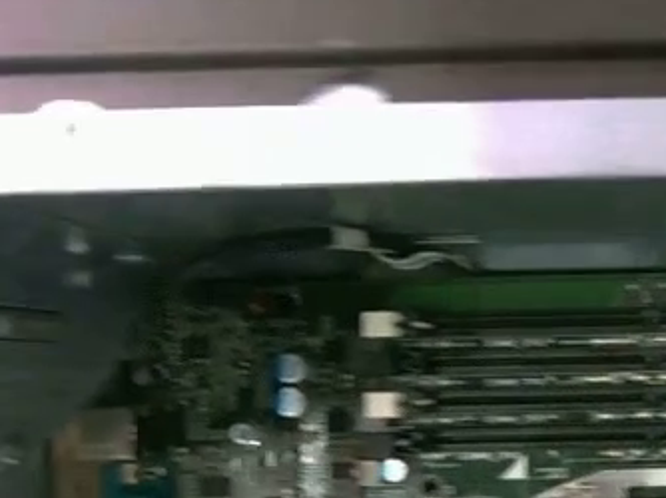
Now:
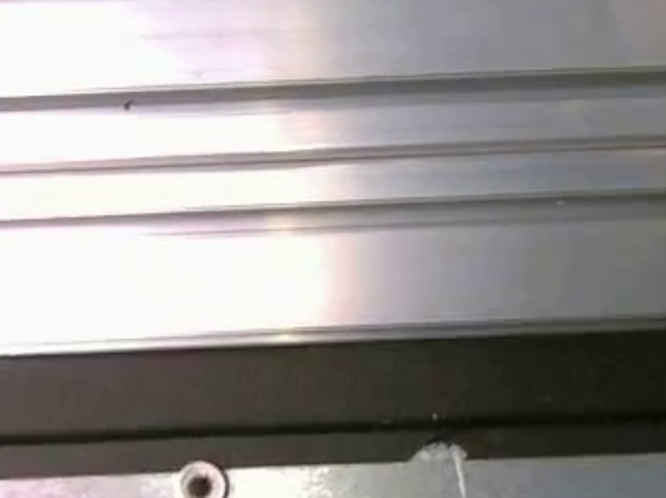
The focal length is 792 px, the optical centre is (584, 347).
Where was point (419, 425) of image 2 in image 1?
[323, 62]
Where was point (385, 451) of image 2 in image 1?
[286, 91]
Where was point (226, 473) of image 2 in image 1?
[99, 116]
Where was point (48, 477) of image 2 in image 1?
out of view
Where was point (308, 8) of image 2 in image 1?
out of view
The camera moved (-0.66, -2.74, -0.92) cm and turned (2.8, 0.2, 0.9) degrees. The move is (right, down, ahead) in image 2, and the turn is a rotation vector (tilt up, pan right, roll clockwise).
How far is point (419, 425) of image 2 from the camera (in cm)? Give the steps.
Match in image 1: (323, 62)
Lens distortion: small
Without the rotation = (323, 62) rotated by (-2.8, -0.2, -0.9) degrees = (320, 109)
Shift in y = 109 − 425 = -316 px
Pixels from centre = 109 − 347 = -238 px
Depth = (focal length × move down − pixels from centre × move ahead) ÷ shift = (792 × (-2.74) − (-238) × (-0.92)) ÷ (-316) = (-2170.08 − 218.96) ÷ (-316) = -2389.04 ÷ (-316) = 7.6 cm
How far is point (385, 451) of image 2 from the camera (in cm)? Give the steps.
Match in image 1: (286, 91)
Lens distortion: small
Without the rotation = (286, 91) rotated by (-2.8, -0.2, -0.9) degrees = (283, 137)
Shift in y = 137 − 451 = -314 px
Pixels from centre = 137 − 347 = -210 px
Depth = (focal length × move down − pixels from centre × move ahead) ÷ shift = (792 × (-2.74) − (-210) × (-0.92)) ÷ (-314) = (-2170.08 − 193.2) ÷ (-314) = -2363.28 ÷ (-314) = 7.5 cm
